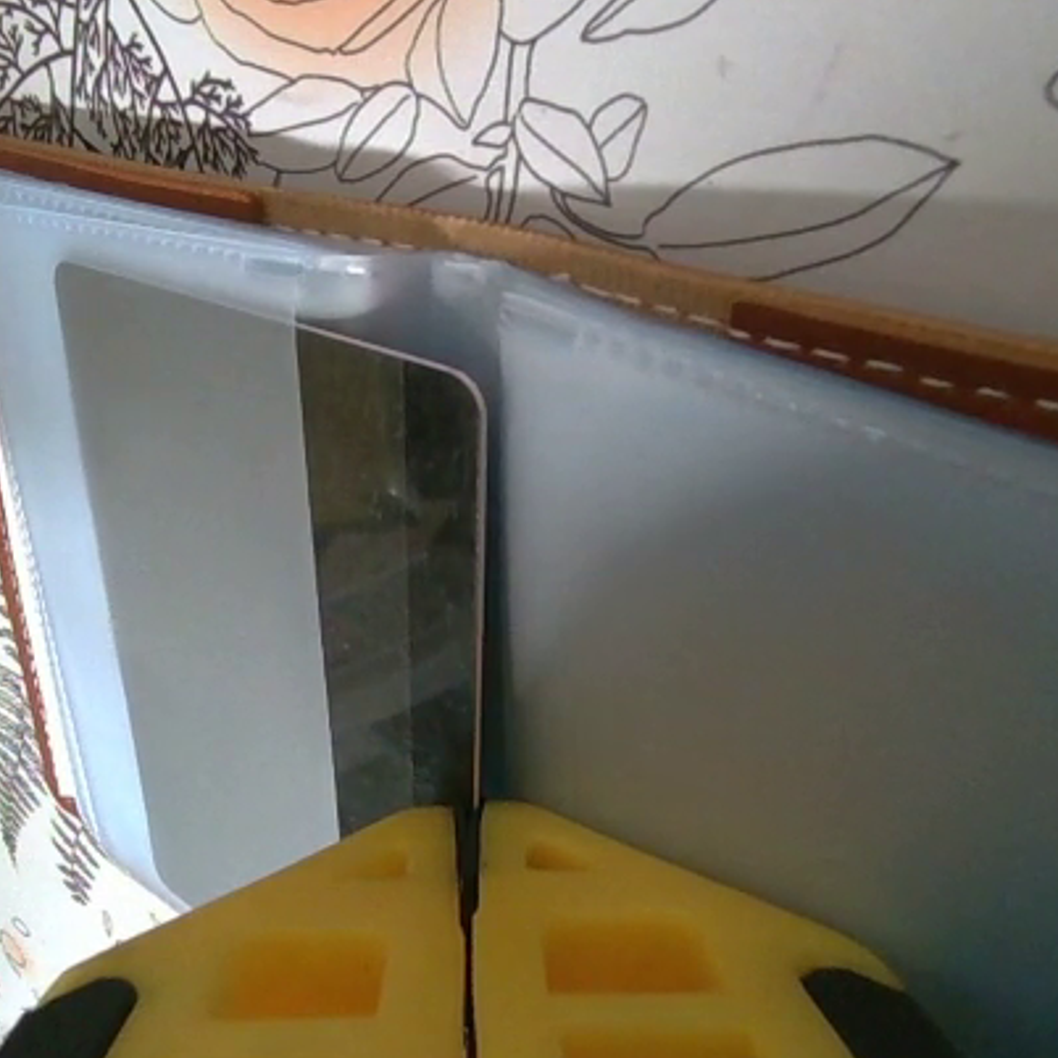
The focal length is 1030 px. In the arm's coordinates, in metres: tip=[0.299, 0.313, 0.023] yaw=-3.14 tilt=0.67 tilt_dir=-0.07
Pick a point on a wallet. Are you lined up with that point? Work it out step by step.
Wallet: pixel (880, 622)
Where the gripper would land, going straight down: (531, 794)
Error right in the picture ~ 0.032 m
Error up in the picture ~ 0.037 m
Picture right, in the arm's axes = (cos(yaw), sin(yaw)) = (cos(-3.14), sin(-3.14)) = (-1.000, -0.002)
Picture up, in the arm's axes = (-sin(yaw), cos(yaw)) = (0.002, -1.000)
Move = error right * picture right + error up * picture up = 0.032 * (-1.000, -0.002) + 0.037 * (0.002, -1.000) = (-0.032, -0.037) m
New position = tip + move = (0.299, 0.313) + (-0.032, -0.037) = (0.267, 0.276) m
Length of the move = sqrt((-0.032)**2 + (-0.037)**2) = 0.049 m
Lined up (within 0.02 m)? 0.049 >= 0.02, so no
